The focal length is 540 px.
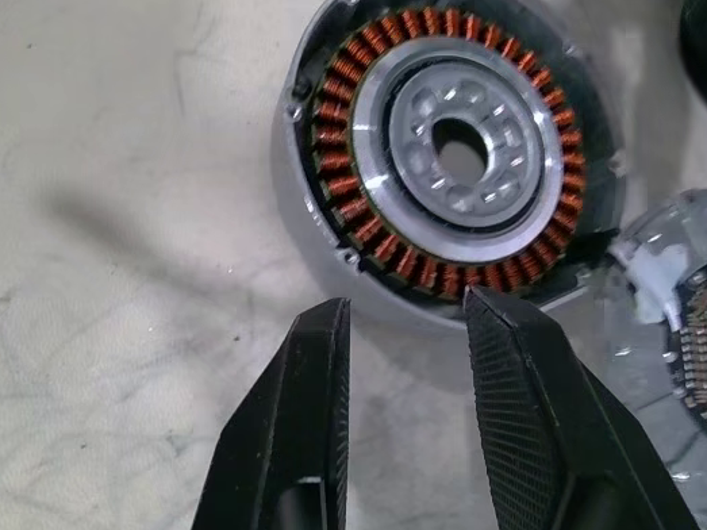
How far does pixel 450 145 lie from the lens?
15.1cm

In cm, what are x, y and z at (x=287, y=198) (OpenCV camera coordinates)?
(-1.7, -1.8, 14.1)

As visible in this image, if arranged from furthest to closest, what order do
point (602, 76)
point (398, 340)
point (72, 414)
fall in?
1. point (602, 76)
2. point (398, 340)
3. point (72, 414)

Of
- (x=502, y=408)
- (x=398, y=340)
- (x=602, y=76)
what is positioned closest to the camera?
(x=502, y=408)

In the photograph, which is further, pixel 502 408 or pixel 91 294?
pixel 91 294

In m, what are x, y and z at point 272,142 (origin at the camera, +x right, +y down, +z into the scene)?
(-0.022, -0.032, 0.143)

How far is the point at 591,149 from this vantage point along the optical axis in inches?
6.13

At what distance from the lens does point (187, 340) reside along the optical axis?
0.423 feet

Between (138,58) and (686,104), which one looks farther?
(686,104)

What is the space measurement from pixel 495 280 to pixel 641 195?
0.269ft

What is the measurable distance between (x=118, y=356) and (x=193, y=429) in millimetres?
25

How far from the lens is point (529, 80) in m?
0.150

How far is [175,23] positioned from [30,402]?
100mm

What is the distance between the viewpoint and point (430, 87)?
14.1 cm

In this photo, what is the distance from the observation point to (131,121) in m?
0.133

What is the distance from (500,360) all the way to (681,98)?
173 millimetres

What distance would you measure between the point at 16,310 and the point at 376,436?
9.1 centimetres

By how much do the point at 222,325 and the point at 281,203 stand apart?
3.5 centimetres

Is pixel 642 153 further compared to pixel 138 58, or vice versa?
pixel 642 153

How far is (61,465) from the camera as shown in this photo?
0.384ft

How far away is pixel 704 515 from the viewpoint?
0.124 metres

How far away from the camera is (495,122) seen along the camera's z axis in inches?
5.77

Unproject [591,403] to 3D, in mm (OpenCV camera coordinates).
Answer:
(30, 17, 66)
